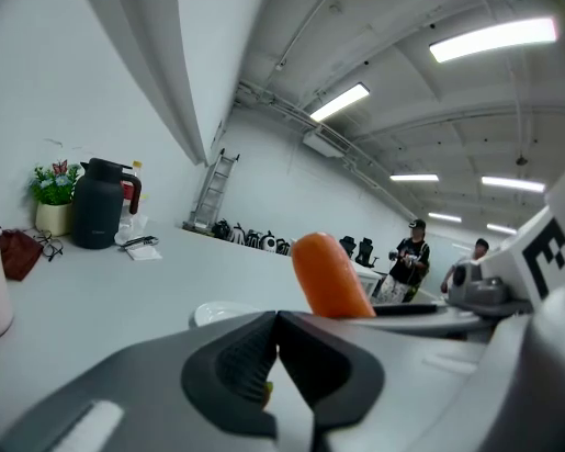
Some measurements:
[INFO] point x=257, y=83 depth estimate: 240.7 cm.
[INFO] the plate at x=229, y=312 → point x=155, y=114 length: 107.0 cm.
[INFO] distance from camera to the plate at x=229, y=312: 29.3 cm.
[INFO] the sausage at x=330, y=274 depth (from camera): 11.4 cm.
[INFO] true distance the sausage at x=330, y=274 to point x=327, y=126: 356.7 cm.
[INFO] shallower of point x=327, y=126 and point x=284, y=308: Point x=284, y=308.
[INFO] point x=155, y=114 depth (from camera): 67.5 cm.
[INFO] less depth (point x=303, y=130 vs point x=292, y=325): Point x=292, y=325.
